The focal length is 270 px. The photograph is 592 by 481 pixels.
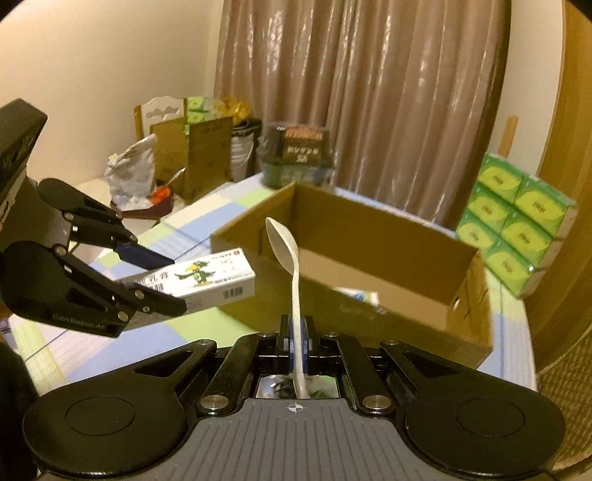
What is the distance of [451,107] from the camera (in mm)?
1095

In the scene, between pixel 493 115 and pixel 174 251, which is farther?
pixel 493 115

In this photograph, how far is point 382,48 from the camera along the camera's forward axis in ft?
3.568

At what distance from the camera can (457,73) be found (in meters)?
0.993

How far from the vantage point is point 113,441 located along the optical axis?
1.46 inches

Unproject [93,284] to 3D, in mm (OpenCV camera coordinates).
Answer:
(-118, 16, 132)

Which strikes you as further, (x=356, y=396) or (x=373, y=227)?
(x=373, y=227)

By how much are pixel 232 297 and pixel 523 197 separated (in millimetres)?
613

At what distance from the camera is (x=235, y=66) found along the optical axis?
158.0 centimetres

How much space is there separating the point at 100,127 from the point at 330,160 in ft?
4.922

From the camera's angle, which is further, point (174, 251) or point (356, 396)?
point (174, 251)

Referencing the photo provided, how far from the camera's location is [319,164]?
678 millimetres

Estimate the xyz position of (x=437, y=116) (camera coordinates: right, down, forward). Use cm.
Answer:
(72.5, -71.8, 115.6)

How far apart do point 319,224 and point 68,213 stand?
0.395m

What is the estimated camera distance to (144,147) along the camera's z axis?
3.359 ft

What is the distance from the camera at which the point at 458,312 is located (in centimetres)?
36.9

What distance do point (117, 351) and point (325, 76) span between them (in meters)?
1.530
